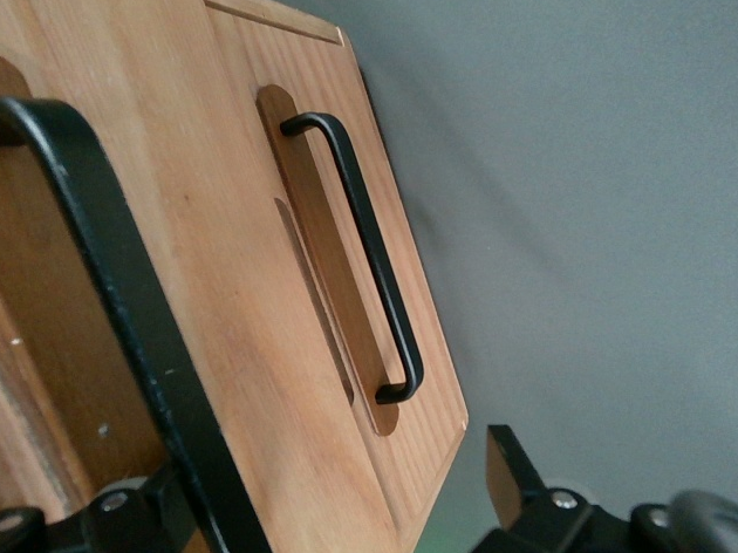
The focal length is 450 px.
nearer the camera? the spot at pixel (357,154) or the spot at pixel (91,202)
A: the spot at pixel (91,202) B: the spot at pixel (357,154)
A
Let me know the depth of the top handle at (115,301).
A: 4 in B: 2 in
A
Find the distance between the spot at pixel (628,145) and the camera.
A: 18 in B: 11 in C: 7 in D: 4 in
B
